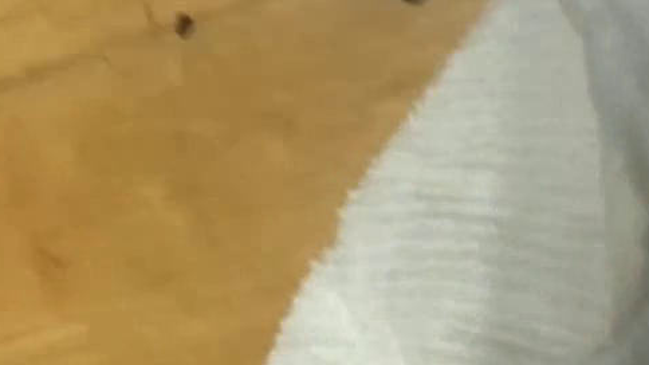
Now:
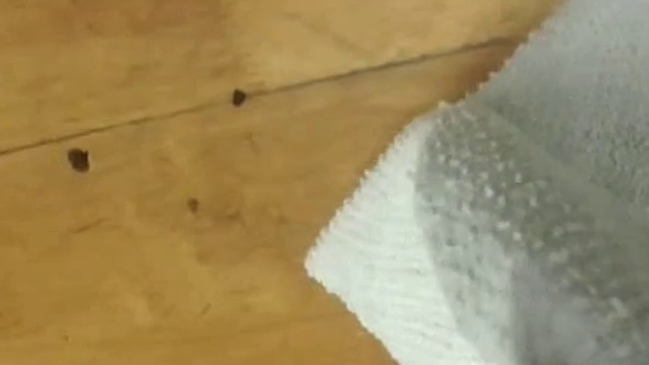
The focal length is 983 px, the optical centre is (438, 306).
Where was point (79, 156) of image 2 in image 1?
out of view
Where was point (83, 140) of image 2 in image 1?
out of view
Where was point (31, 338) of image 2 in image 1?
[261, 277]
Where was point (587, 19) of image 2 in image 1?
out of view
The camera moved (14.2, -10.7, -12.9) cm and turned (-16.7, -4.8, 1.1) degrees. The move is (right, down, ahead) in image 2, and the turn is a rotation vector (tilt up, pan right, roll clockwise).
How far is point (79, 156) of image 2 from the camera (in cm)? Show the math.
Match in image 1: out of view, so can't triangulate
Depth by eye ≈ 36.0 cm
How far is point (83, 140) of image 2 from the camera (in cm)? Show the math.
Match in image 1: out of view, so can't triangulate
Depth by eye ≈ 35.5 cm
